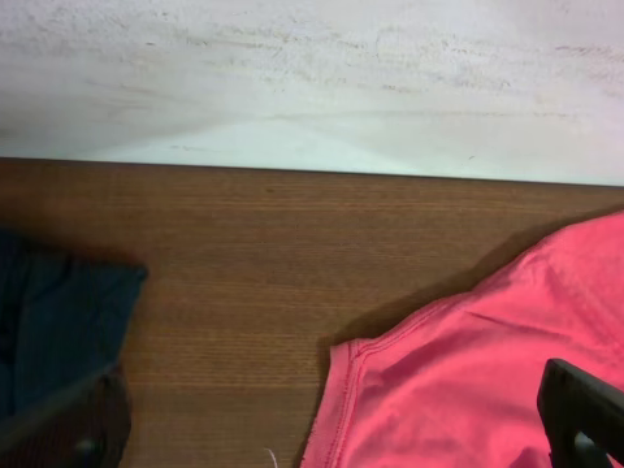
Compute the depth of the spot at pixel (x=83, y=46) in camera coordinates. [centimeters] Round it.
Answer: 18 cm.
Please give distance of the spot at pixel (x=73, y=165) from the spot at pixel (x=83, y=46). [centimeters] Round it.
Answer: 13 cm.
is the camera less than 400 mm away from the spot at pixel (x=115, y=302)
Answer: Yes.
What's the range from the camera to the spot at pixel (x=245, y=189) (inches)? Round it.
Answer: 12 in.
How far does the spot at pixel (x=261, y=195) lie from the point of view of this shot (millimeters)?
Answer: 300 mm.
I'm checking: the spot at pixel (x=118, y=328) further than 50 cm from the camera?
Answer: No.
